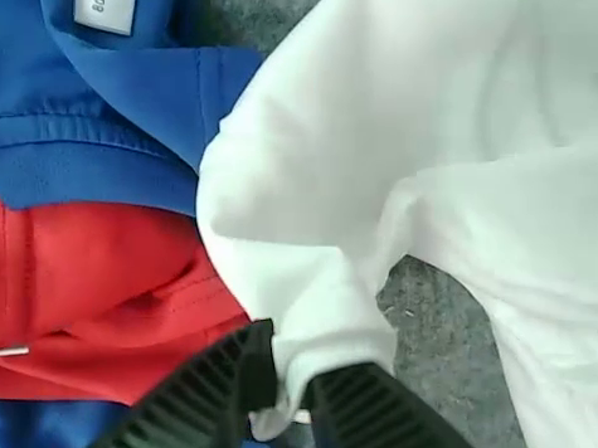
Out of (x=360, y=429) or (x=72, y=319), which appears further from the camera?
(x=72, y=319)

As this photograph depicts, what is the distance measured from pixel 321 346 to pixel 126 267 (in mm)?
88

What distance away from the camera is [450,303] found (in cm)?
20.4

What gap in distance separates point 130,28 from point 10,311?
9.0cm

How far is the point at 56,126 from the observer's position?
0.536 feet

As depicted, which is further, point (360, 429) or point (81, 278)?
point (81, 278)

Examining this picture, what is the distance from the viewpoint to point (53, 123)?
6.41 inches

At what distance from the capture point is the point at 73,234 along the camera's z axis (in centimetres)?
17.4

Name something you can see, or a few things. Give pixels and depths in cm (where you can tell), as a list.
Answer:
- red shirt [64, 287]: 17.4 cm
- blue shirt [103, 59]: 15.9 cm
- white shirt [518, 160]

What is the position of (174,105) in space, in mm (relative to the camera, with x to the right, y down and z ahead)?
(-36, -35, 167)

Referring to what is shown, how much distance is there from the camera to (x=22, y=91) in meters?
0.160

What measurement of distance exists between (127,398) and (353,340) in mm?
106

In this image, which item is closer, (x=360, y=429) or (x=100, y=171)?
(x=360, y=429)

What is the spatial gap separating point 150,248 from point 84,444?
0.261ft

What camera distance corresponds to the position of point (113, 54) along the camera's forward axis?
0.522 ft

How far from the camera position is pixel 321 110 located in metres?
0.158

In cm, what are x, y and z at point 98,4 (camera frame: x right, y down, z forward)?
(-5.7, -6.3, 16.7)

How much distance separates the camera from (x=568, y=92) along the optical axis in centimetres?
16.9
